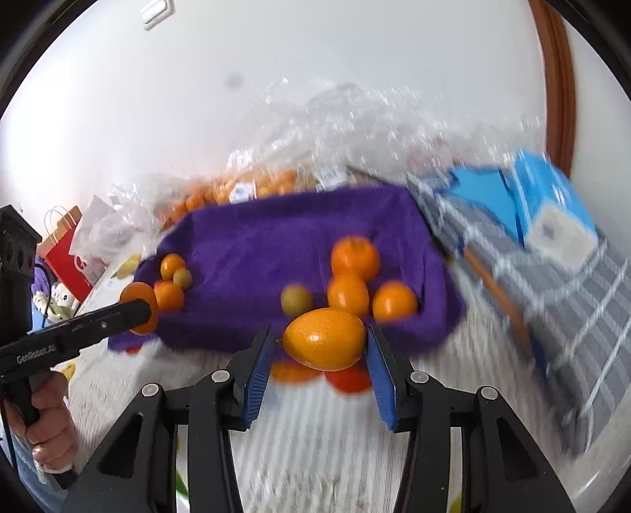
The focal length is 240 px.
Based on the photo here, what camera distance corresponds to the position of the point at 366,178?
1.068ft

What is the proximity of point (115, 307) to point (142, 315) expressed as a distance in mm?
23

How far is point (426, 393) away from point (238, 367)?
65 millimetres

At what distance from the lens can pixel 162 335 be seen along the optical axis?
0.631ft

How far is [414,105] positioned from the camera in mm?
305

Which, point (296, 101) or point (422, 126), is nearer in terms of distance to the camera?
point (422, 126)

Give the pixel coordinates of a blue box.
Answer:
(552, 205)

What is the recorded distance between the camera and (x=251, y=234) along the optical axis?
31.9 centimetres

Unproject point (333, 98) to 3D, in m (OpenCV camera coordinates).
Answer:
(0.022, -0.298, 0.351)

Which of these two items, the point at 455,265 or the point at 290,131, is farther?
the point at 290,131

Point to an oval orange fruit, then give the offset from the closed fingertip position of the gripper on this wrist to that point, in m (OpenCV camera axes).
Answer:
(324,339), offset (0.001, -0.006, -0.026)

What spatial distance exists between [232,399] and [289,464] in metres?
0.097

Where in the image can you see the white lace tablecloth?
(335, 454)

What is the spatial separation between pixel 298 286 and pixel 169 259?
0.182 m

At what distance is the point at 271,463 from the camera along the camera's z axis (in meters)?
0.119

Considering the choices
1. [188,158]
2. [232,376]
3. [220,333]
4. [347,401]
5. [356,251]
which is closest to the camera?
[232,376]

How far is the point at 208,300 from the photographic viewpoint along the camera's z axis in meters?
0.238

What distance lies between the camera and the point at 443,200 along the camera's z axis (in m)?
0.211

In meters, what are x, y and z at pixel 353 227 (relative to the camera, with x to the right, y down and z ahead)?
(0.038, -0.047, 0.276)

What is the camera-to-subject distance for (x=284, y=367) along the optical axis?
0.575 feet

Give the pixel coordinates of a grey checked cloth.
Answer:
(572, 316)
